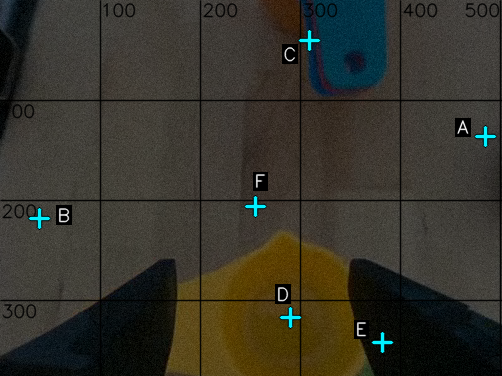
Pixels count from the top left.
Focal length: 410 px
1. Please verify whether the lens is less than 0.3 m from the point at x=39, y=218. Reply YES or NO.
YES
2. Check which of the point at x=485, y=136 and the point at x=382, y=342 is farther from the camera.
the point at x=485, y=136
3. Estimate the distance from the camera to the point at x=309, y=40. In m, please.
0.204 m
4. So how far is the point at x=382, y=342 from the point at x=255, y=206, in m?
0.142 m
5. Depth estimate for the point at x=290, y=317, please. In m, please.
0.199 m
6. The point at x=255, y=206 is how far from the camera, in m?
0.226 m
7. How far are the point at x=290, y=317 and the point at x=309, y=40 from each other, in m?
0.137 m
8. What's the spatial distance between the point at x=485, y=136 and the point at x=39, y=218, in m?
0.258 m
